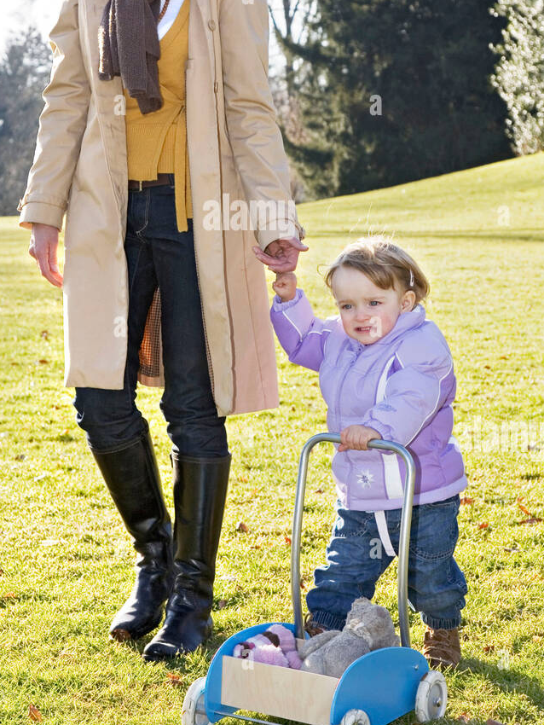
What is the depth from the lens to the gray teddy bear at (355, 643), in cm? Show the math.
Edge pixels: (301, 665), (390, 616)
True size parallel to the image plane ≈ 26.2 cm
Apparent size = √((390 - 301)² + (665 - 616)²) = 102 px
Focal length ≈ 1140 px
Depth = focal length × true size / apparent size = 1140 × 26.2 / 102 = 292.8 cm
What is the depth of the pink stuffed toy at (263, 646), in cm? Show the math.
Edge pixels: (234, 647), (302, 661)
True size parallel to the image plane ≈ 17.7 cm
Apparent size = √((302 - 234)² + (661 - 647)²) = 69 px
Depth = focal length × true size / apparent size = 1140 × 17.7 / 69 = 292.4 cm
